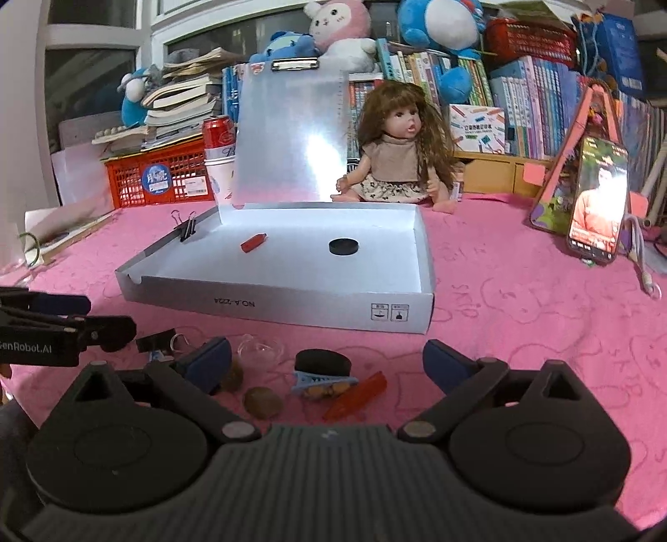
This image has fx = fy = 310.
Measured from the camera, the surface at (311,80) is 0.55 meters away.
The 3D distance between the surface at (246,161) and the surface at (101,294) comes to 0.38 meters.
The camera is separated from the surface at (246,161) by 0.57 meters.
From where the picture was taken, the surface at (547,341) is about 0.19 meters away.
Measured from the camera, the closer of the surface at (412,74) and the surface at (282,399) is the surface at (282,399).
